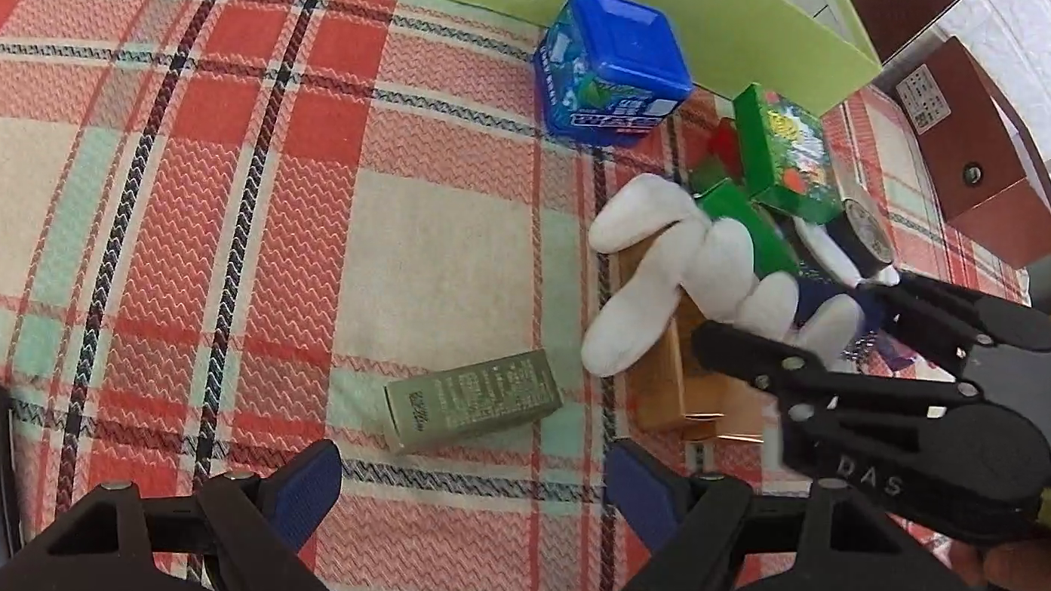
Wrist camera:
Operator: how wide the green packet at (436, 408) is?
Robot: About 0.023 metres.
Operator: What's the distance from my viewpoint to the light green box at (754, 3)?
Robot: About 0.236 metres from the camera.
